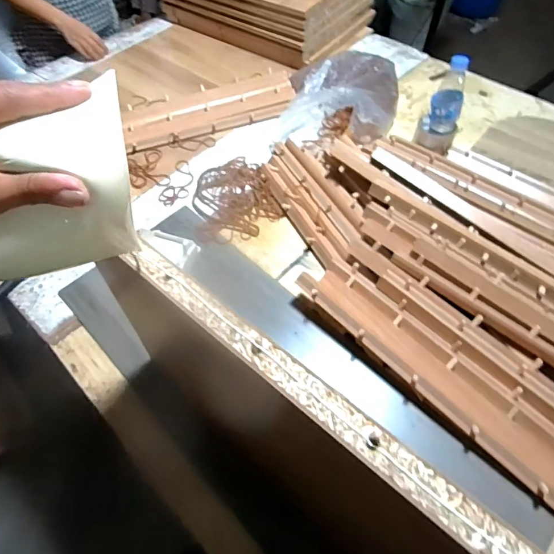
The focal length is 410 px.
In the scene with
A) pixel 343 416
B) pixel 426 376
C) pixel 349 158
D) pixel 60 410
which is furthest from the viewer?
pixel 60 410

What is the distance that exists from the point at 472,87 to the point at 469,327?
758 mm

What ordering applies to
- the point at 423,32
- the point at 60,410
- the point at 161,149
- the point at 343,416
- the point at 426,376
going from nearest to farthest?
the point at 343,416 < the point at 426,376 < the point at 161,149 < the point at 60,410 < the point at 423,32

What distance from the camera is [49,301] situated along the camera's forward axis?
29.20 inches

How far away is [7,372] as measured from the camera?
137.1cm

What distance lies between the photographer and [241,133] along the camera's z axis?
38.23 inches

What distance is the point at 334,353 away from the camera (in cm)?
69.2

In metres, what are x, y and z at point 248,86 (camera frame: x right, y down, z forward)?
(-0.076, -0.503, 1.047)

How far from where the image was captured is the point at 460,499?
0.251m

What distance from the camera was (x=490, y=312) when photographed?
0.663m

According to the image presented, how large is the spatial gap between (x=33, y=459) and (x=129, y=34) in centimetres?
137.7

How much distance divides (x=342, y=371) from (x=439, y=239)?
0.277 meters

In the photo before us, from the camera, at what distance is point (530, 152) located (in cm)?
90.5

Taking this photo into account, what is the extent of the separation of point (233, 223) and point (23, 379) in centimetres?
98.9

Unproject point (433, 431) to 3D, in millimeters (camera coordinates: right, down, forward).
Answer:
(223, 219, 622)

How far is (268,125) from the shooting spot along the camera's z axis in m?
0.970

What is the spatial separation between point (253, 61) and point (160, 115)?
0.408 m

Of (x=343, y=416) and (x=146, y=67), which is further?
(x=146, y=67)

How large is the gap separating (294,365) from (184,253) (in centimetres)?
49.9

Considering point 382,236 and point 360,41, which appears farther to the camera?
point 360,41

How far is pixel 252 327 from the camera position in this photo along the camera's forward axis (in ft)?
1.018

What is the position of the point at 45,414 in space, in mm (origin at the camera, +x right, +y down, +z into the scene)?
(-734, 431, 1336)

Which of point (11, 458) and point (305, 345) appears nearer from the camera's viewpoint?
point (305, 345)
